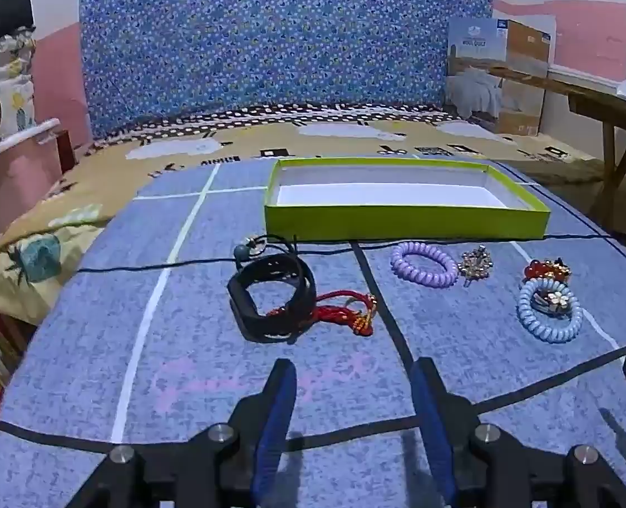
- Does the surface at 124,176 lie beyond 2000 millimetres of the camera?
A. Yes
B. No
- B
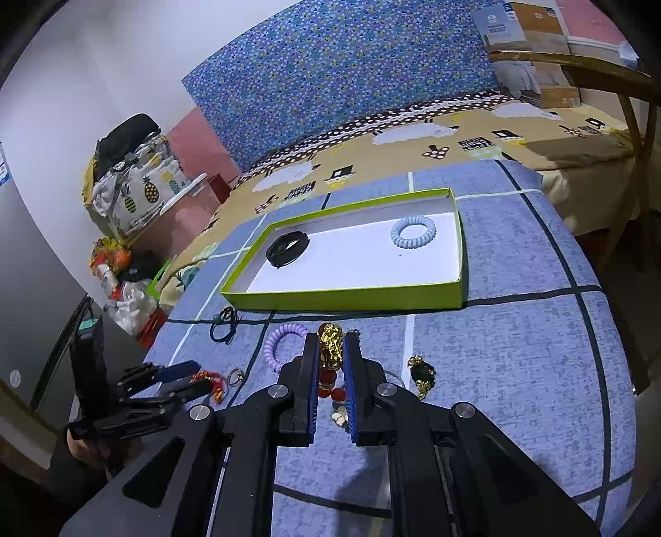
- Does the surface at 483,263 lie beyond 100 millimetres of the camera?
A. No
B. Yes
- B
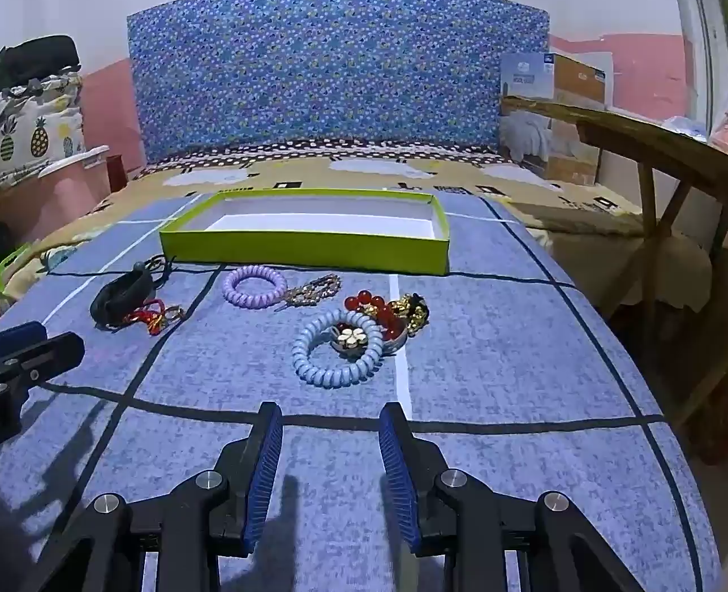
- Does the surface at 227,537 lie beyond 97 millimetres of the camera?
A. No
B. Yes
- A
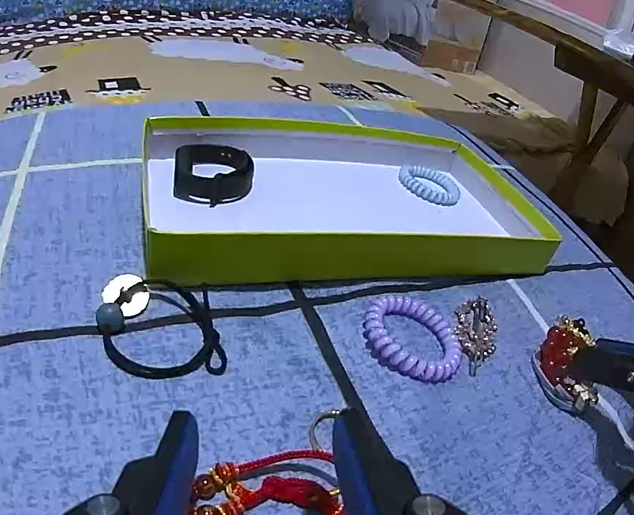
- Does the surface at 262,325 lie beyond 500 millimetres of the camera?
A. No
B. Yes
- A
